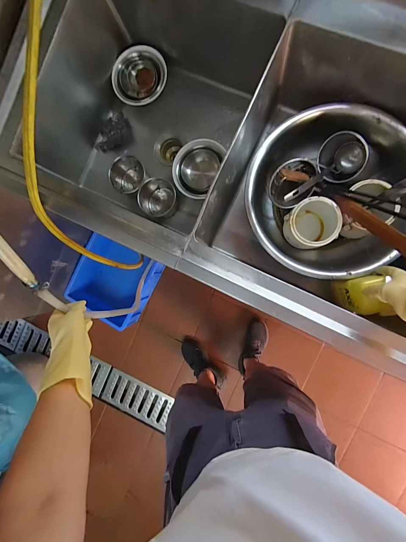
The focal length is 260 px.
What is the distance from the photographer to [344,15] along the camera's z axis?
532 mm

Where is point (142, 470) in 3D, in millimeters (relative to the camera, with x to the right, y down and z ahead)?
(-357, 1168, 1531)

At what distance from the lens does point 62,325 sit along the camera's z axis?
50.9cm

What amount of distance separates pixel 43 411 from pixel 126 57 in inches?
37.82

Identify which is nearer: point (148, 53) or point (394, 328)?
point (394, 328)

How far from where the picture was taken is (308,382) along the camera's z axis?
1339 millimetres

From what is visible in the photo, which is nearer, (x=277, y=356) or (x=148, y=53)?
(x=148, y=53)

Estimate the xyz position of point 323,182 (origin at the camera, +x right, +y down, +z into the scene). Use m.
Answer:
(0.319, -0.233, 0.688)

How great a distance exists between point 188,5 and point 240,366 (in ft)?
4.40

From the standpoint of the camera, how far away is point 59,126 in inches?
33.26

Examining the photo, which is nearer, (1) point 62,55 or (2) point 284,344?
(1) point 62,55

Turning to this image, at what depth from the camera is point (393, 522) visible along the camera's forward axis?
21.4 cm

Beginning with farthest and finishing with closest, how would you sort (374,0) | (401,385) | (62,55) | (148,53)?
1. (401,385)
2. (148,53)
3. (62,55)
4. (374,0)

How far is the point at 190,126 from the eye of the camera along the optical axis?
2.920ft

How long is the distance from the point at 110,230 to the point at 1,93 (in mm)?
448

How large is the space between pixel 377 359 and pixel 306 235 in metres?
0.40

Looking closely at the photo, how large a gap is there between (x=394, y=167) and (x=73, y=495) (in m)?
0.94

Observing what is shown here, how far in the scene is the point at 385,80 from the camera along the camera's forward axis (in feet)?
1.99

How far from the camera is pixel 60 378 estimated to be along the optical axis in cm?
42.2

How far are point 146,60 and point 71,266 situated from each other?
2.947 feet

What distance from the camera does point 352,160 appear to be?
0.73m

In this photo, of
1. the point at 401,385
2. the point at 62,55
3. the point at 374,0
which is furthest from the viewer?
the point at 401,385

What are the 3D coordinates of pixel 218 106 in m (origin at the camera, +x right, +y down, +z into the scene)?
(0.048, -0.526, 0.832)
